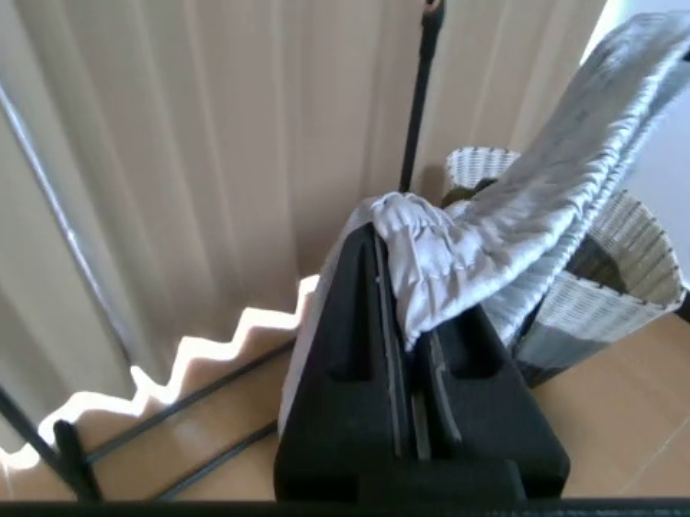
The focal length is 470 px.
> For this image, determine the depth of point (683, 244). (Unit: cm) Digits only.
128.0
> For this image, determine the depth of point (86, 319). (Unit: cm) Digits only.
82.4
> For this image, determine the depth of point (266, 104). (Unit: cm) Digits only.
76.3
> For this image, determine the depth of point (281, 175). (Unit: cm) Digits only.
86.7
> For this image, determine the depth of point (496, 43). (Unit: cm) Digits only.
101.3
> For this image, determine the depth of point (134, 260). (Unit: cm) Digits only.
82.9
